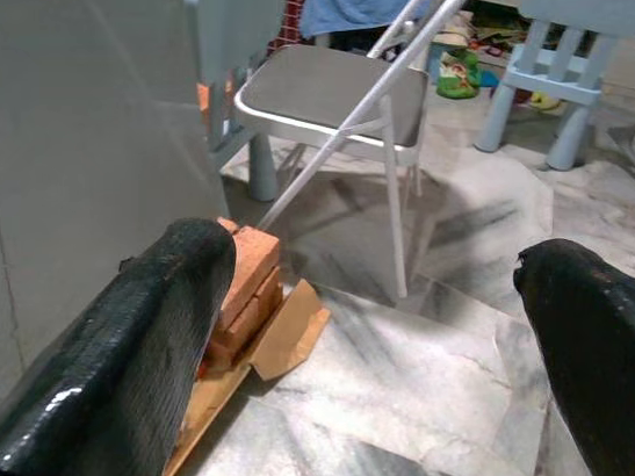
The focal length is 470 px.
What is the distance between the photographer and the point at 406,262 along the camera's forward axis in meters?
1.148

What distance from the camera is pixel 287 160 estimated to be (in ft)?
4.368

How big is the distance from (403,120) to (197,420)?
0.654 metres

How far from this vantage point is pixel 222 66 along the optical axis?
84.4 cm

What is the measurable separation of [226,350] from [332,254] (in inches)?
14.89

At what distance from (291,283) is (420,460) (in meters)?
0.447

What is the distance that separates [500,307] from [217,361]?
64.7 centimetres

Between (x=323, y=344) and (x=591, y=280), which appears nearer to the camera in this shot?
(x=591, y=280)

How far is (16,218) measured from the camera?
436 mm

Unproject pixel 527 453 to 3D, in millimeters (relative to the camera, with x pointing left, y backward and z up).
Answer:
(-388, -855, -397)

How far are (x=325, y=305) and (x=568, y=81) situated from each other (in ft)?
3.273

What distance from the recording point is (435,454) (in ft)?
2.730

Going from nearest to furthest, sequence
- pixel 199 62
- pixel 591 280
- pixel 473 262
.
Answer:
pixel 591 280, pixel 199 62, pixel 473 262

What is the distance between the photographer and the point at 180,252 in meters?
0.084

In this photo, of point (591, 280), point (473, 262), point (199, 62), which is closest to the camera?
point (591, 280)

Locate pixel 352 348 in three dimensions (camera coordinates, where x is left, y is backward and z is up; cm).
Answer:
(-7.2, -96.4, -22.7)

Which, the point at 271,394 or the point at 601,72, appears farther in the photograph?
the point at 601,72

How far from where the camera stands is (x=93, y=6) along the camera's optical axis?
0.459 metres

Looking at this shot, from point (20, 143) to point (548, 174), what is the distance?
1444mm

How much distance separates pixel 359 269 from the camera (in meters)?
1.113

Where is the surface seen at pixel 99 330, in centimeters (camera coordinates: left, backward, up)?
(2.9, -6.4, -1.2)

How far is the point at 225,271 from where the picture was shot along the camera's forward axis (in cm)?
10.5

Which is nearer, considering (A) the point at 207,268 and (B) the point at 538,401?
(A) the point at 207,268
